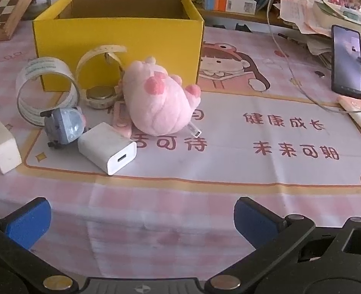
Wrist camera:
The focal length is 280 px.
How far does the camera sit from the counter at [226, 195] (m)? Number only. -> 0.298
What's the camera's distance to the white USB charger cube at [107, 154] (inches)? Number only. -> 11.3
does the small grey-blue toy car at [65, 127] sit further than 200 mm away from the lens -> yes
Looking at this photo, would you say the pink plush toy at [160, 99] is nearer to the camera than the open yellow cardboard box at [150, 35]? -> yes
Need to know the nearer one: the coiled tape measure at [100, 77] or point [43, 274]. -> point [43, 274]
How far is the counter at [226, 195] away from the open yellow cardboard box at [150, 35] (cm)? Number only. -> 22.9
